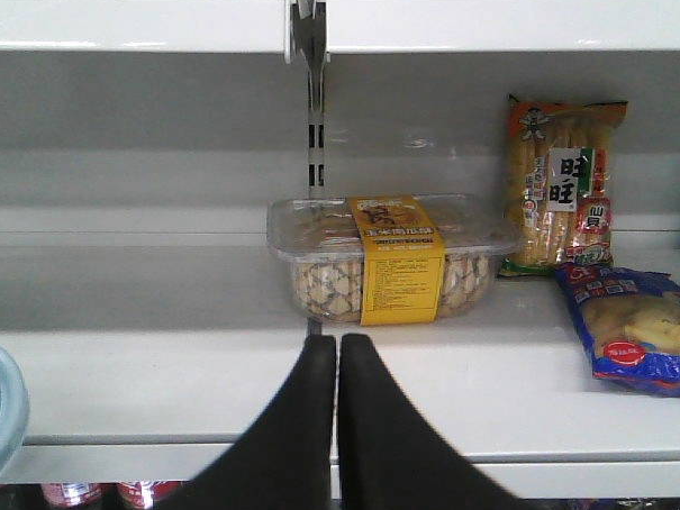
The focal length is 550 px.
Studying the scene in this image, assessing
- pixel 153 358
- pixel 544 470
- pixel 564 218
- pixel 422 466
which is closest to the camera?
pixel 422 466

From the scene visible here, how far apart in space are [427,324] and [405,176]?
0.221 metres

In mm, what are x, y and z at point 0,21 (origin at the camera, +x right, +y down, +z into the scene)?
(-175, -121, 284)

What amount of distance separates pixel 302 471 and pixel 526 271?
60.6 centimetres

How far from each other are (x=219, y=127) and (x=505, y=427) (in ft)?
1.508

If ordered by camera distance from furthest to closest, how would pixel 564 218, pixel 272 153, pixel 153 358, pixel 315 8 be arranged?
pixel 272 153 > pixel 564 218 > pixel 153 358 > pixel 315 8

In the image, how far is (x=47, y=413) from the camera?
0.433 m

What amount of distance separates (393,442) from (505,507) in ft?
0.061

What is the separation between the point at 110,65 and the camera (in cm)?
63.2

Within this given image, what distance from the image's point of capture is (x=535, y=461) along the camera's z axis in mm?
401

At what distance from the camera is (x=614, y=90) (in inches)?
25.46

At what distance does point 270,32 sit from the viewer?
0.286m

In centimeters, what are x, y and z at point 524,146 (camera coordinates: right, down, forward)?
(20.7, -12.2, 62.0)

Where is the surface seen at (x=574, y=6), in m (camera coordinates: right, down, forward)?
(0.114, -0.121, 0.267)

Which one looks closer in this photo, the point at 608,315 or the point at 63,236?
the point at 608,315

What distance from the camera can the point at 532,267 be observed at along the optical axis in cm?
63.3

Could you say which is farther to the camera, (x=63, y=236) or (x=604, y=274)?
(x=63, y=236)

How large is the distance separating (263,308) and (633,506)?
418mm

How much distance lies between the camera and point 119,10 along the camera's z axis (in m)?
0.284

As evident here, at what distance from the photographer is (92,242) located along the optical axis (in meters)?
0.720

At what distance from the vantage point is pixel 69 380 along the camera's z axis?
1.541 ft

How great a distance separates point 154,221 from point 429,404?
17.46 inches

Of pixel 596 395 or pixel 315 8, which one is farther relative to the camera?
pixel 596 395
